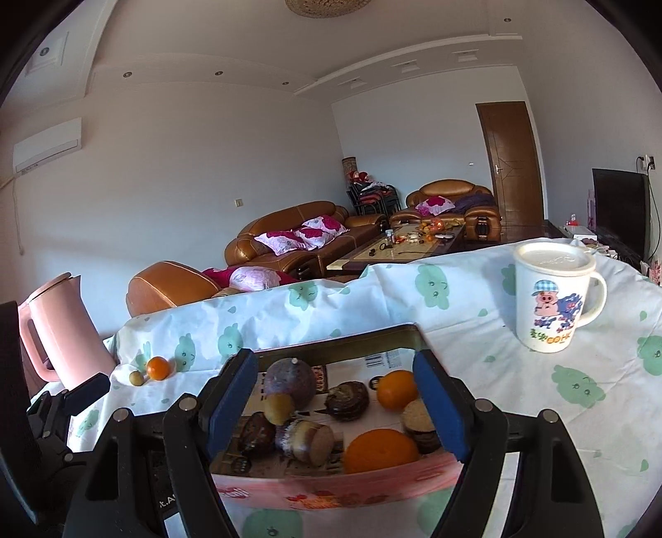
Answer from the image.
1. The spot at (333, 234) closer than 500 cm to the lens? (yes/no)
Yes.
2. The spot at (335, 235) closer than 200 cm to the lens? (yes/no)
No.
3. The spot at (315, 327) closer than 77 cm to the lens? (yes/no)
Yes.
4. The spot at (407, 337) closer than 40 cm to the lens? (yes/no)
Yes.
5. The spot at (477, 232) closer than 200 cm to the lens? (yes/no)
No.
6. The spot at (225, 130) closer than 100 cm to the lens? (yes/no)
No.
